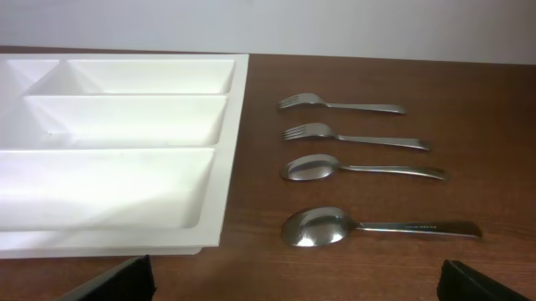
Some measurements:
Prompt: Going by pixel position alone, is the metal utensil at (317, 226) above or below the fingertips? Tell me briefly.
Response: In the photo, the metal utensil at (317, 226) is above the fingertips.

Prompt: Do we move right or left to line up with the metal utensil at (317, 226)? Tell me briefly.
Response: My answer: right.

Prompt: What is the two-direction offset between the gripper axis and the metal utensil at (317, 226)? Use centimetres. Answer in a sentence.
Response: In gripper coordinates, pointing the fingers straight at the metal utensil at (317, 226) calls for a shift of 2.1 cm right and 9.5 cm down.

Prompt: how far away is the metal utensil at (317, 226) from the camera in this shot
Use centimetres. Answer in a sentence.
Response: The metal utensil at (317, 226) sits about 27.5 cm away.

